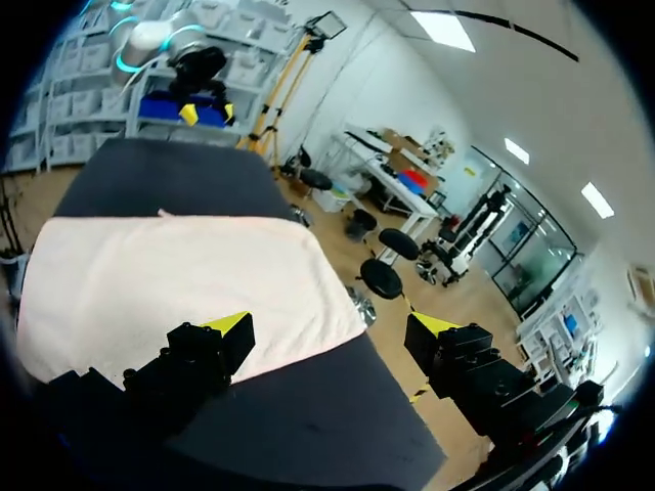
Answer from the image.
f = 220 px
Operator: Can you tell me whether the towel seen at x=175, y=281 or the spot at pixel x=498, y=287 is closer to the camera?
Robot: the towel seen at x=175, y=281
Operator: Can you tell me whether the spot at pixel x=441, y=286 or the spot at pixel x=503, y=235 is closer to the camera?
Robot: the spot at pixel x=441, y=286
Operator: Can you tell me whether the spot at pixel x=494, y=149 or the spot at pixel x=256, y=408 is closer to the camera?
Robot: the spot at pixel x=256, y=408
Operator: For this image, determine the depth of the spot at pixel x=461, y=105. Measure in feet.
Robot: 8.4 feet
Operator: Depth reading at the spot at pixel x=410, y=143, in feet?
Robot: 8.0 feet
